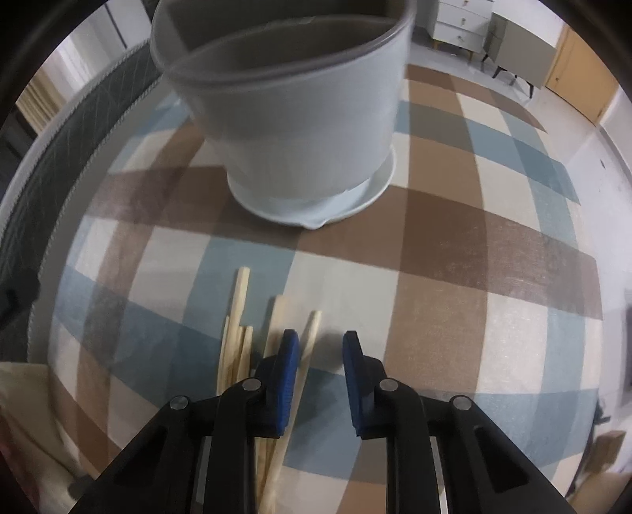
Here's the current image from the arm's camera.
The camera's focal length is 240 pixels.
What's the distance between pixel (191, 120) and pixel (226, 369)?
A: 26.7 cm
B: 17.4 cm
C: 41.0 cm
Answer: A: 26.7 cm
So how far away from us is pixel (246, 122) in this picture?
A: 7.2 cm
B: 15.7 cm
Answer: A: 7.2 cm
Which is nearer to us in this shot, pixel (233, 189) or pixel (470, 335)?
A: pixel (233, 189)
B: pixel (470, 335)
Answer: B: pixel (470, 335)
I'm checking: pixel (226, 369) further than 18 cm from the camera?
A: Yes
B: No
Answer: B: No
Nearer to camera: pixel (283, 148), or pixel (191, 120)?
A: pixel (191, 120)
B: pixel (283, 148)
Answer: B: pixel (283, 148)
